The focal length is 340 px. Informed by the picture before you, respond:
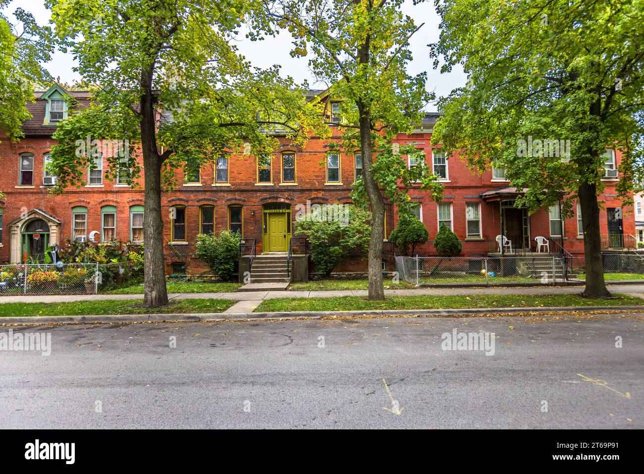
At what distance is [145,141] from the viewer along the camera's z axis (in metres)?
10.3

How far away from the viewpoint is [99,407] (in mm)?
3842

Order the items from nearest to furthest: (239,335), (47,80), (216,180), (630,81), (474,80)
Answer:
(239,335), (630,81), (474,80), (47,80), (216,180)

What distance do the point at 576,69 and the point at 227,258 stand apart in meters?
15.6

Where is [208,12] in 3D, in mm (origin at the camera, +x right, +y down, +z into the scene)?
(-3090, -6099, 9203)

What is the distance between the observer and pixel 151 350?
6305 millimetres

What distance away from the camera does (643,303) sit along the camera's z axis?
10.3 metres

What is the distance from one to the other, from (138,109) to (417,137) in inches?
611

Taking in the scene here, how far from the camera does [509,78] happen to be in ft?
35.4

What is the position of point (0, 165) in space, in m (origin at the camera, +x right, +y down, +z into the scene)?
(-18.78, -4.17, 19.80)

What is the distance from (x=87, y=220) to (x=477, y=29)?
842 inches

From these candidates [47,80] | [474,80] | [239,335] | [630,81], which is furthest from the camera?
[47,80]

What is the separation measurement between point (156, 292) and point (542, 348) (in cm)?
995

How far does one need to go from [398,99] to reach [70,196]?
1959 centimetres

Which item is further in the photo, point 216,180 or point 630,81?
point 216,180

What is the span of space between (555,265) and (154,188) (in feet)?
58.9

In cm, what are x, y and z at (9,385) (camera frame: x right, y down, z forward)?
(-424, 201, 460)

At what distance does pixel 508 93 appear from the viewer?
35.9 ft

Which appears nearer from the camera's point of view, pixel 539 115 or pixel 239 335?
pixel 239 335

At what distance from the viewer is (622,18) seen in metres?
7.16

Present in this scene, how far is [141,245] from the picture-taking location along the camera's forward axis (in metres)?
18.8

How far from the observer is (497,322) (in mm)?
8484
